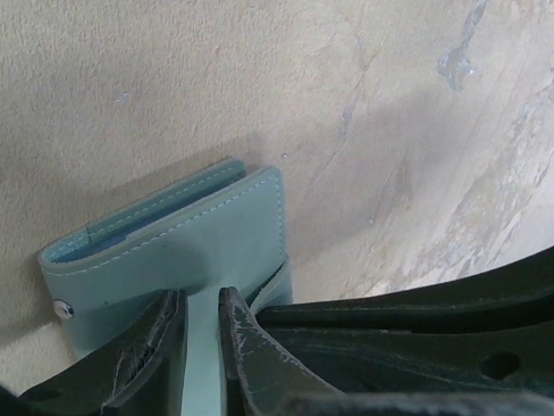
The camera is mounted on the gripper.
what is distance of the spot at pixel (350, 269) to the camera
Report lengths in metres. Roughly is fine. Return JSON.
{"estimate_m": 0.25}
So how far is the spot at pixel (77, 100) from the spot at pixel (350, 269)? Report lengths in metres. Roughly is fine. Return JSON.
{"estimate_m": 0.17}
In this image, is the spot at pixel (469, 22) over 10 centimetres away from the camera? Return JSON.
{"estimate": true}
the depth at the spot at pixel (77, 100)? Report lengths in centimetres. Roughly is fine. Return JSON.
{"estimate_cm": 12}
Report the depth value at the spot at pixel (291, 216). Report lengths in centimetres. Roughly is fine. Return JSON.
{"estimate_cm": 20}
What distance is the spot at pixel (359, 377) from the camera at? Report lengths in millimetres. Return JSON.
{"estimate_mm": 145}
